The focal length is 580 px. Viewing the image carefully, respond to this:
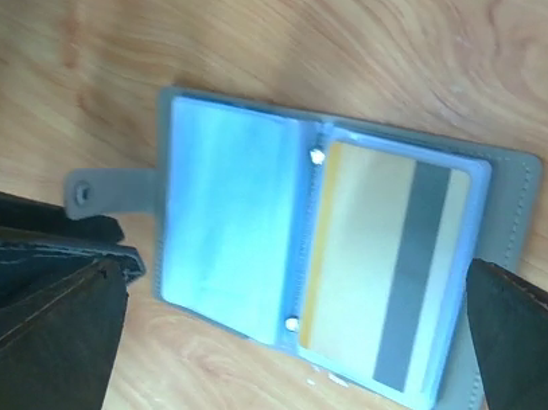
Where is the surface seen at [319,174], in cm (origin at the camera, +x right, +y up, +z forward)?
(1.8, 1.2, 22.3)

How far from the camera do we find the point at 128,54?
0.274 meters

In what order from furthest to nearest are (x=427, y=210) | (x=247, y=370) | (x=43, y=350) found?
(x=247, y=370), (x=427, y=210), (x=43, y=350)

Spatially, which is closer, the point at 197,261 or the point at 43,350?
the point at 43,350

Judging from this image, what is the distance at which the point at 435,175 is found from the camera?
0.646 ft

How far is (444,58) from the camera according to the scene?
197 millimetres

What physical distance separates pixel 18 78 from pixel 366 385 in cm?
24.5

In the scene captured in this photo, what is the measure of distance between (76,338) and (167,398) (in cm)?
19.5

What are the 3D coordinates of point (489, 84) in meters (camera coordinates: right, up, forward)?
(0.072, 0.040, 0.190)

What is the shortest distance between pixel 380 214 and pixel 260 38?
0.288ft

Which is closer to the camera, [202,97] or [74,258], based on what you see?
[74,258]

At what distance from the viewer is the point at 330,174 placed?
21.9 centimetres

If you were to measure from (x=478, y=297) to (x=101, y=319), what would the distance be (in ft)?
0.294

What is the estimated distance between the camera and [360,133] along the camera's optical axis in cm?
21.3

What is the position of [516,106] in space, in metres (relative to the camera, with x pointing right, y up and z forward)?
(0.080, 0.032, 0.187)

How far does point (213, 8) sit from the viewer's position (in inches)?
9.65

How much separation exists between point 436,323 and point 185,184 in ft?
0.408

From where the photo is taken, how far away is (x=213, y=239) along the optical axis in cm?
25.4

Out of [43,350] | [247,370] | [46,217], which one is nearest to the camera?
[43,350]

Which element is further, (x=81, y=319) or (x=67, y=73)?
(x=67, y=73)

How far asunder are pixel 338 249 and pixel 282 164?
4.0 centimetres

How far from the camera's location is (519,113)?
18.7 centimetres

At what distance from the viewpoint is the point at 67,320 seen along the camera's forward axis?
11.6 cm
